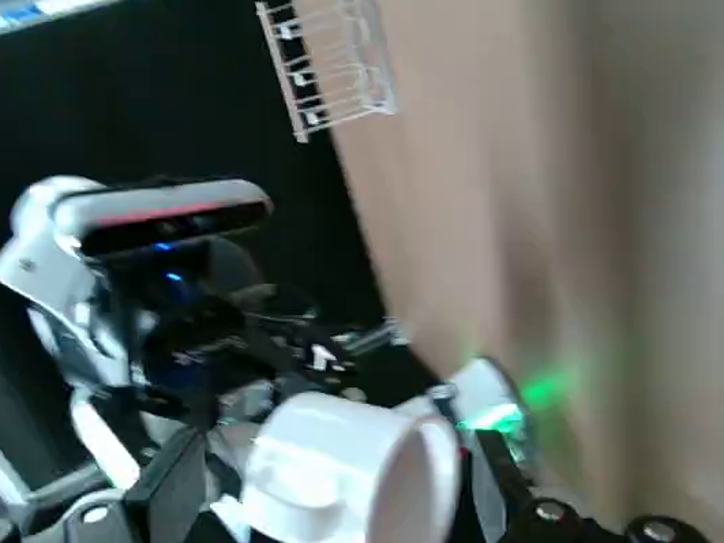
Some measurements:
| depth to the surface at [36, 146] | 127.9 cm |
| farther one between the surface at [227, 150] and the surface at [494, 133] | The surface at [227, 150] |
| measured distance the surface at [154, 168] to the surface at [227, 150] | 19.2 cm |
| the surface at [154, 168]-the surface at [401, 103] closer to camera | The surface at [401, 103] |
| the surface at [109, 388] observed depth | 28.0 cm |
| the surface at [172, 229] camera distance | 26.4 cm |
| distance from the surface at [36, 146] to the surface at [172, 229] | 126.5 cm |
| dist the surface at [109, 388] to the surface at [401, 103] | 78.0 cm |
